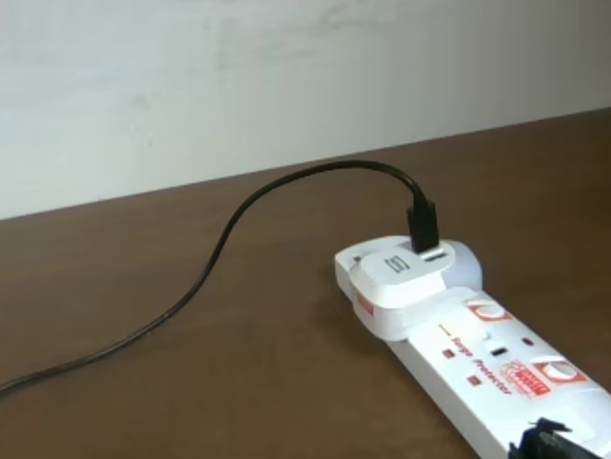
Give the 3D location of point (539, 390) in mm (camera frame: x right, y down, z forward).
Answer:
(110, 77, 291)

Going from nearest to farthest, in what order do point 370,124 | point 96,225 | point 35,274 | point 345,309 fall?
1. point 345,309
2. point 35,274
3. point 96,225
4. point 370,124

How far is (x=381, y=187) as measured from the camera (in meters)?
0.561

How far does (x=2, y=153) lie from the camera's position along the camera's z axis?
1.902 feet

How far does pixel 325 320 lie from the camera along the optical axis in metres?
0.398

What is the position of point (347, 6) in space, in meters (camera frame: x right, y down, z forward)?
(0.038, -0.211, 0.568)

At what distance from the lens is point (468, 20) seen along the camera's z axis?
0.592 meters

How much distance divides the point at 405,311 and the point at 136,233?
306mm

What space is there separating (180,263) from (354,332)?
17.5 centimetres

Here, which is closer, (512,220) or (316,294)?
(316,294)

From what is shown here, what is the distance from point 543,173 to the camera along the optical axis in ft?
1.787

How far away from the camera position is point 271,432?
0.319m

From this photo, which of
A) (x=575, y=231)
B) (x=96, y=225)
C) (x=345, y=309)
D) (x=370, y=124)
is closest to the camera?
(x=345, y=309)

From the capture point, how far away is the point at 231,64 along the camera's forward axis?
0.575 metres

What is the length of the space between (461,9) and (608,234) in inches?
10.38

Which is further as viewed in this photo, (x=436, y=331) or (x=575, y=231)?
(x=575, y=231)

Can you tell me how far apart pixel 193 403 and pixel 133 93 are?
1.142 feet

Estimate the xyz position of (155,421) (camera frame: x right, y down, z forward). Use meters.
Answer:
(-0.088, 0.112, 0.333)

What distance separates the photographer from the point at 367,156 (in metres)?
0.629

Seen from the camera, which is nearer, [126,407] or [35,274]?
[126,407]

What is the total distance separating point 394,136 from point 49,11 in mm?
364

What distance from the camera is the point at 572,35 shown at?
24.18 inches

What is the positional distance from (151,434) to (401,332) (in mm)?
153
